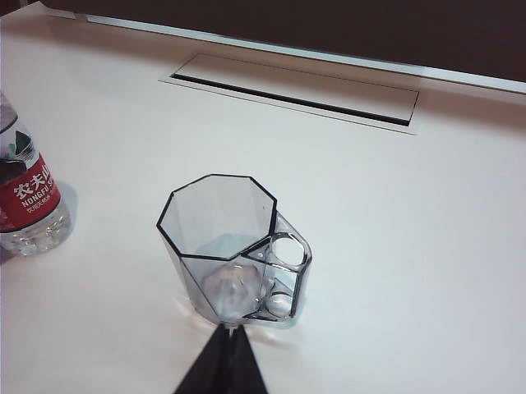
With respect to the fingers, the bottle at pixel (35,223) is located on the left.
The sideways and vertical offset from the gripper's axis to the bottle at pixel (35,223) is 0.203 meters left and 0.115 meters down.
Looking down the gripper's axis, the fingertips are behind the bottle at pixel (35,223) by 0.208 meters.
